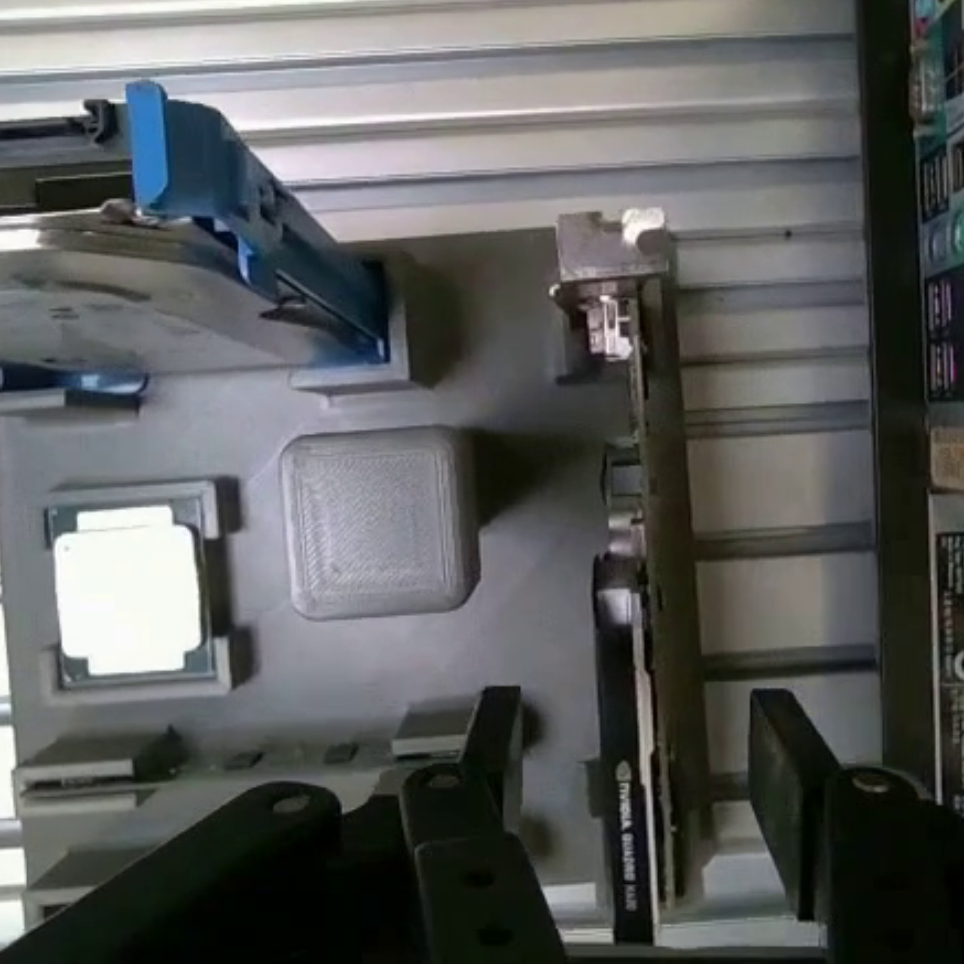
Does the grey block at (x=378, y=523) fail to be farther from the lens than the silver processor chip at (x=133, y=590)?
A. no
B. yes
B. yes
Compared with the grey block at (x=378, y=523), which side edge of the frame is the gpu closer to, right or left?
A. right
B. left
A. right
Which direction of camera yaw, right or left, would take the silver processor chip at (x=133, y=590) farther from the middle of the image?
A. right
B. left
A. right
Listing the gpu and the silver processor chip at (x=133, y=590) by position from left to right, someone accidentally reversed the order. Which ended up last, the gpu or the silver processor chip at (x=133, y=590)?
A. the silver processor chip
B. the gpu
A. the silver processor chip
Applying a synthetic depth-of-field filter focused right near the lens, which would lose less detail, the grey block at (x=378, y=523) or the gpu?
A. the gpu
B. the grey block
B. the grey block
